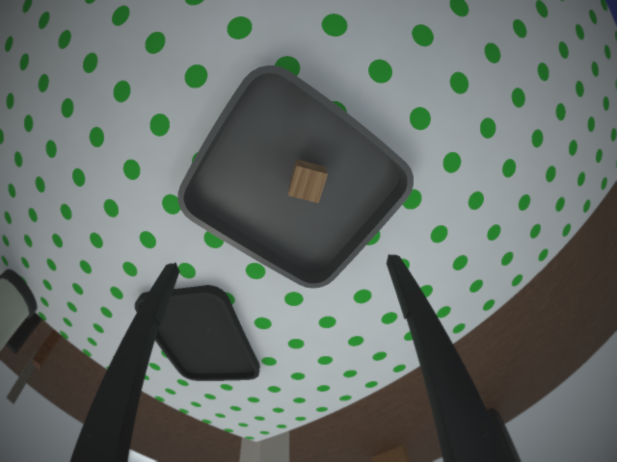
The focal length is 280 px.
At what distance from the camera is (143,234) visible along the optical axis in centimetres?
24.8

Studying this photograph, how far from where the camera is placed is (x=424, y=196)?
0.791 ft

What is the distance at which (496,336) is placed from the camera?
5.032 ft

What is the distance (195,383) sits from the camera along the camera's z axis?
1.196 feet

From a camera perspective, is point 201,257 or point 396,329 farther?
point 396,329

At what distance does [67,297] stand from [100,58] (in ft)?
1.052

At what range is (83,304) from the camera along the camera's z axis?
292 millimetres

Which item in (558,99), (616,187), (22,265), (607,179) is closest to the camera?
(558,99)

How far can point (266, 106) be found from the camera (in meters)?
0.200

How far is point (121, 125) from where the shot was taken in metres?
0.199

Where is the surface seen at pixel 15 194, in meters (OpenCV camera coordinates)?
(-0.375, -0.046, 0.215)

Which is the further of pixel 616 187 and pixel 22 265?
pixel 616 187

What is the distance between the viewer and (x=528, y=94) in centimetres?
19.3

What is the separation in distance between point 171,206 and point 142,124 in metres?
0.080

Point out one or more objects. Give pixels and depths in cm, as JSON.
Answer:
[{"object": "block", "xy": [308, 181], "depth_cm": 20.4}, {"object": "tray", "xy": [263, 170], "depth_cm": 22.3}]

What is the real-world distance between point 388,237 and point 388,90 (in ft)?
0.437

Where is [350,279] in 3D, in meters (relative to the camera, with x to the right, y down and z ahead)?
(0.043, 0.049, 0.279)

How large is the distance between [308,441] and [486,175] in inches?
109.03
